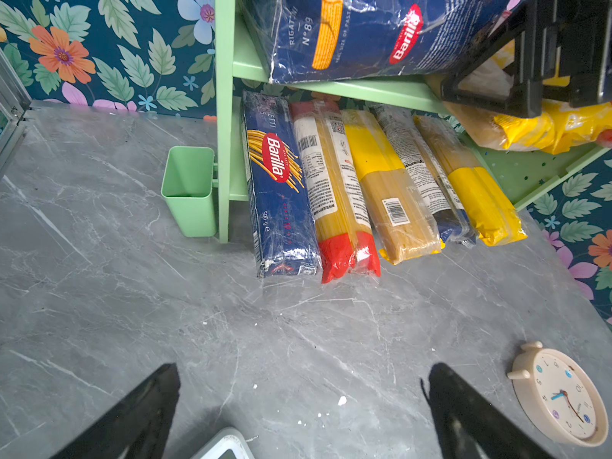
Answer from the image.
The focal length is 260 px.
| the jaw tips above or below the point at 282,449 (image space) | Above. |
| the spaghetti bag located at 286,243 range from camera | 259 mm. |
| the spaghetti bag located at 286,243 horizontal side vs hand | Left. |
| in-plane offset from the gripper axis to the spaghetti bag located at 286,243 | Left 17 mm / down 38 mm. |
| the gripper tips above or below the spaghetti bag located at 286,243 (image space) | Below. |
